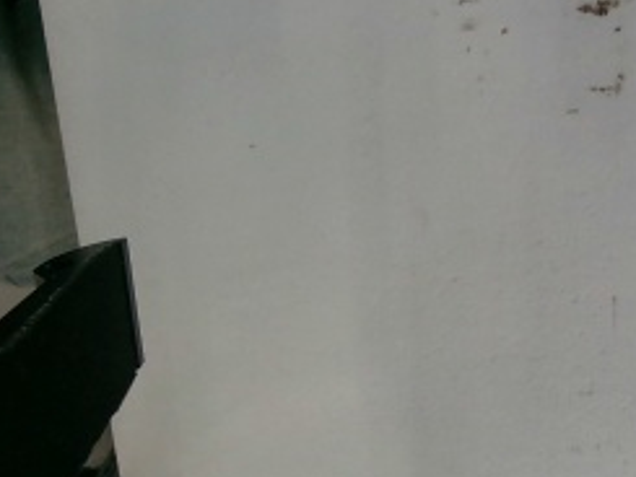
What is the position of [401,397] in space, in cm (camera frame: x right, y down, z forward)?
(3.8, 7.3, 26.0)

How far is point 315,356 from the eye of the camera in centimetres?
26.1

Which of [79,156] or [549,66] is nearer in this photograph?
[549,66]

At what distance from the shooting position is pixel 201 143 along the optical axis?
0.252 m

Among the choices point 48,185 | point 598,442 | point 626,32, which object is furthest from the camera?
point 48,185

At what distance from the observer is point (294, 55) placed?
0.242m

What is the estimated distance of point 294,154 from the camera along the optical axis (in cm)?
24.8

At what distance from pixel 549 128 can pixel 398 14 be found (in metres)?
0.080

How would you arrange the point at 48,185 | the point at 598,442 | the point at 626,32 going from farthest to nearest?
the point at 48,185, the point at 598,442, the point at 626,32

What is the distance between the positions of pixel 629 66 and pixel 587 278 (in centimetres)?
9.2

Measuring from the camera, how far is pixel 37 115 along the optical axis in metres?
0.349

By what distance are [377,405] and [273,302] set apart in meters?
0.068

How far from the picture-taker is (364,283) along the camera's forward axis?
9.98 inches

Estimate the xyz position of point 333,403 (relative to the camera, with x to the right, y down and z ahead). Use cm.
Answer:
(0.7, 7.6, 26.3)

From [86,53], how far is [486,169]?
0.183 metres

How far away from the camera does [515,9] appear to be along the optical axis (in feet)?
0.752

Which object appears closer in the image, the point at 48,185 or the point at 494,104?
the point at 494,104

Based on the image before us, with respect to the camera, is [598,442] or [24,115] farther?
[24,115]

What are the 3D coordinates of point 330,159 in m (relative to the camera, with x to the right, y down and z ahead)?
(0.006, -0.035, 0.247)

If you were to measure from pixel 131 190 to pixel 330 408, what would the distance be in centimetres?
13.5

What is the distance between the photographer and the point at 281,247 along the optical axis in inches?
10.04

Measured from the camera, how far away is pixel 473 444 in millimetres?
259

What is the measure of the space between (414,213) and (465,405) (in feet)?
0.300
